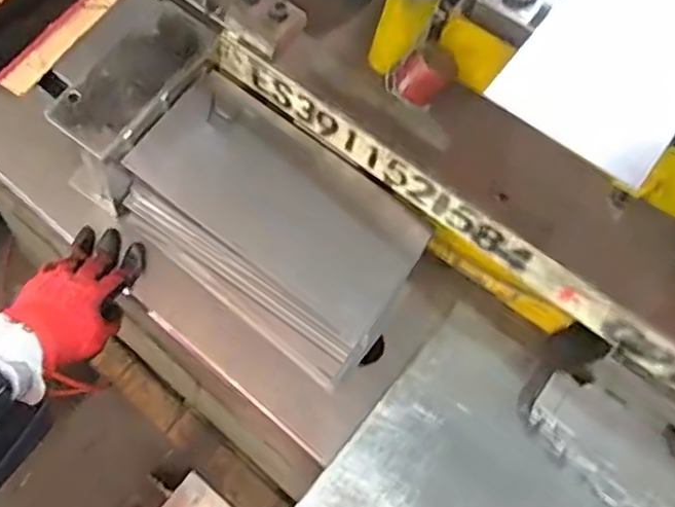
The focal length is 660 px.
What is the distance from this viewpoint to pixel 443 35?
1.905 ft

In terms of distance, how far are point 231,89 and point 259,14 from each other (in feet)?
0.247

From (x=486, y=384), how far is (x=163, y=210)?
0.341m

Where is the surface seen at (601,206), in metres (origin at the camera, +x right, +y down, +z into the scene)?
(0.210, -0.041, 0.592)

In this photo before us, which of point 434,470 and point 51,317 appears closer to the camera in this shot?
point 51,317

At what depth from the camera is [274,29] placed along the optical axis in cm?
56.7

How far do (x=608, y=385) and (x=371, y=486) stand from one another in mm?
225

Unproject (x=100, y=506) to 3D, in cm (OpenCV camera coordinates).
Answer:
(-49.3, 51.9, 133.2)

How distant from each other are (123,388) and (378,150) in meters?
0.953

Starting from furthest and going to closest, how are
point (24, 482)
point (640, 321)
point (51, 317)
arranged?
point (24, 482), point (640, 321), point (51, 317)

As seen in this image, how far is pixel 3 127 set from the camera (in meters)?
0.797

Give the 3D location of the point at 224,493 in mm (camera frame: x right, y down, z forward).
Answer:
(-231, 468, 1315)

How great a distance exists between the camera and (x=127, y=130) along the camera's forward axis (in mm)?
542

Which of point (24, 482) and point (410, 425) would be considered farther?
point (24, 482)

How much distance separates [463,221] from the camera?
0.589 metres

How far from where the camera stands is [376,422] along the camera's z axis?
62.1 cm

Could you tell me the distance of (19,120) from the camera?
2.645 ft

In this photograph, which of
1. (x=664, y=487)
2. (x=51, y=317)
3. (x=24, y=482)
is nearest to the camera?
(x=51, y=317)

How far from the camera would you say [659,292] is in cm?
57.8

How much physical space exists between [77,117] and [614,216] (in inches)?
18.07

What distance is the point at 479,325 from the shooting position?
66.9cm

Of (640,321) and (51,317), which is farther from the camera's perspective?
(640,321)

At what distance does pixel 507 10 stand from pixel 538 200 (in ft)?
0.512
